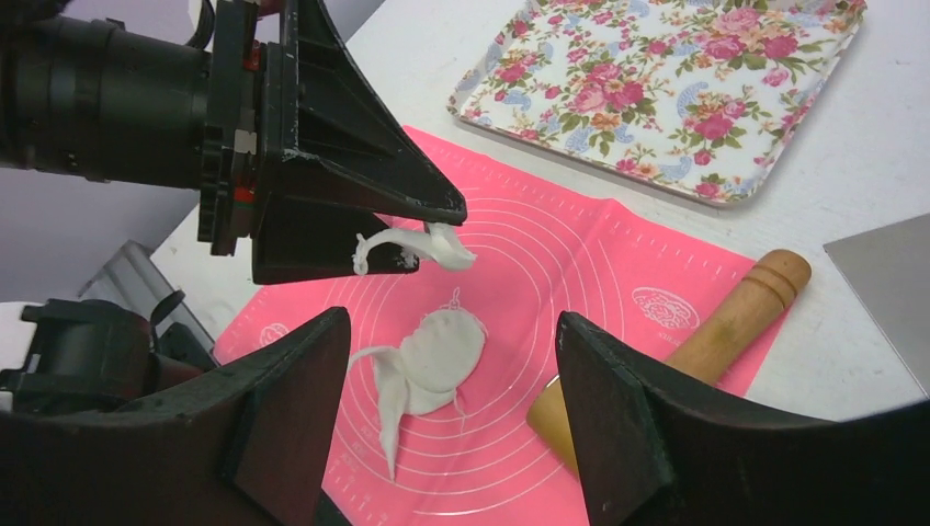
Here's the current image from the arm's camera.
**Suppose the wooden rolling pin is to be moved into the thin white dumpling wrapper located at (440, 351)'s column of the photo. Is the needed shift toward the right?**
no

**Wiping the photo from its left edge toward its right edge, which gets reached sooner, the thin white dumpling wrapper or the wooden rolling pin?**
the thin white dumpling wrapper

